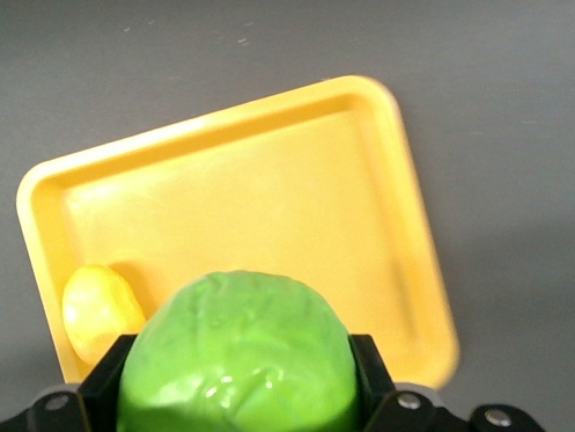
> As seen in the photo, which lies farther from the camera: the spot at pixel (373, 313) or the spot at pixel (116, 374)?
The spot at pixel (373, 313).
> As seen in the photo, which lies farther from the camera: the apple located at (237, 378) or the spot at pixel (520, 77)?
The spot at pixel (520, 77).
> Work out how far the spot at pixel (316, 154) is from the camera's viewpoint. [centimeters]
38.6 cm.
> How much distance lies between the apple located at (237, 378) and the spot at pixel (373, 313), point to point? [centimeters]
29.9 cm.
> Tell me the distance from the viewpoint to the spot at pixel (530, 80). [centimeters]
37.5 cm.
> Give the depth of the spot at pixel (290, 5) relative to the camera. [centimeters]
37.7 cm.
